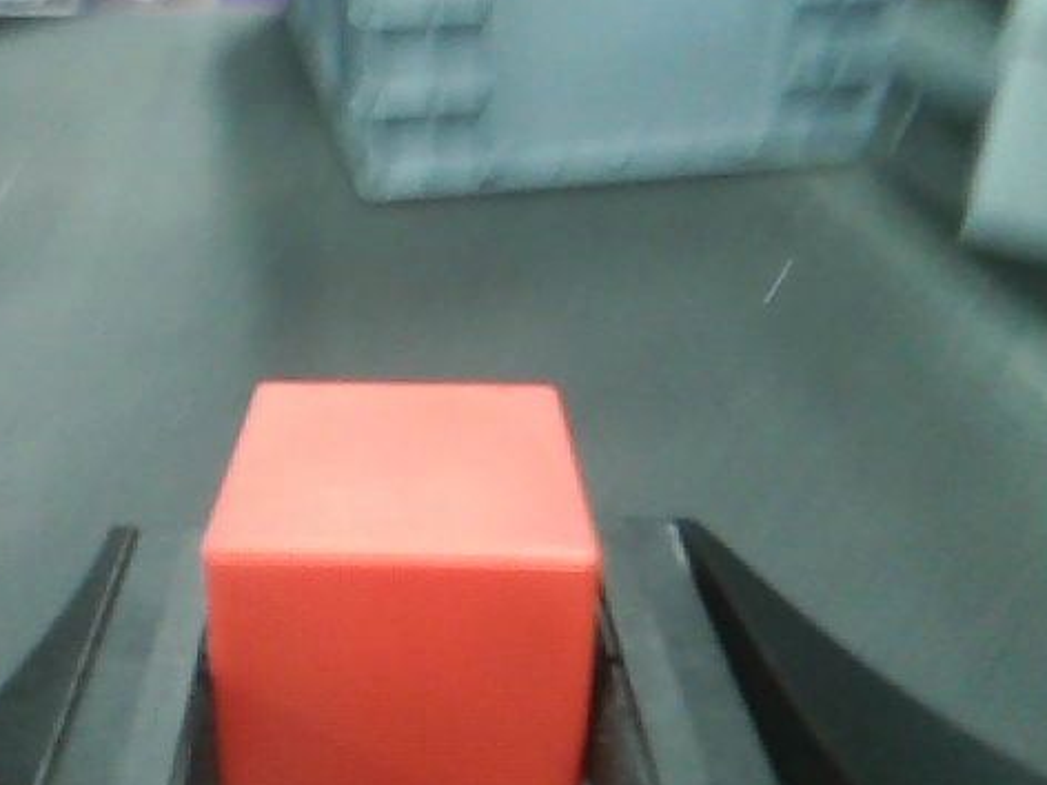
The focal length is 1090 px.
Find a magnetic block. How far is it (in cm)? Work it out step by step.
Position in the image: (402, 557)
Endpoints: (209, 619), (595, 619)
Size in pixels = 595 − 209 = 386 px
True size ≈ 3.2 cm
Depth = focal length × true size / size in pixels = 1090 × 3.2 / 386 = 9.0 cm
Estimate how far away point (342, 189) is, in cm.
80.5
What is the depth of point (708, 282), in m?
0.677
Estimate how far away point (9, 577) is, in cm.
46.5
